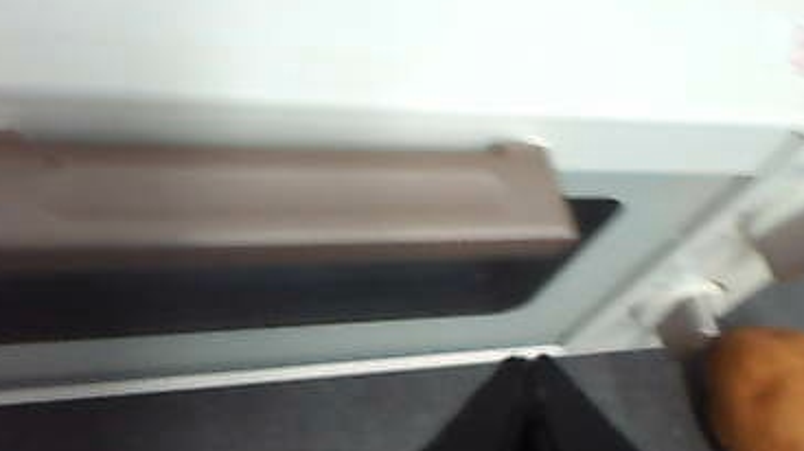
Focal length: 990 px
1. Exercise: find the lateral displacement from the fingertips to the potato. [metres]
Right: 0.112 metres.
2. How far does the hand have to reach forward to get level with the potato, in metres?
Around 0.261 metres.
